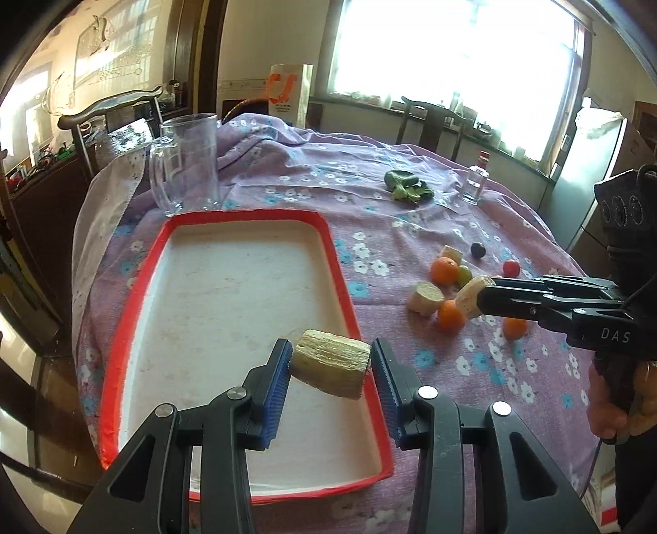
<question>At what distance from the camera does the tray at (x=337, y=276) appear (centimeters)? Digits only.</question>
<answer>25.3</answer>
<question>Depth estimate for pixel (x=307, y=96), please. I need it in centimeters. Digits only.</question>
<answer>73.8</answer>
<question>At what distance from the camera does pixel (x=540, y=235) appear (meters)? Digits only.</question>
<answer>0.404</answer>
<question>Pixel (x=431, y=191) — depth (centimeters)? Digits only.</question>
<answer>47.7</answer>
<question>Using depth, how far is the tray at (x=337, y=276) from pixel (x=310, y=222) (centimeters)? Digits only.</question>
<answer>10.7</answer>
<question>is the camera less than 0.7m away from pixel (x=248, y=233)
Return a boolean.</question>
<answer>true</answer>
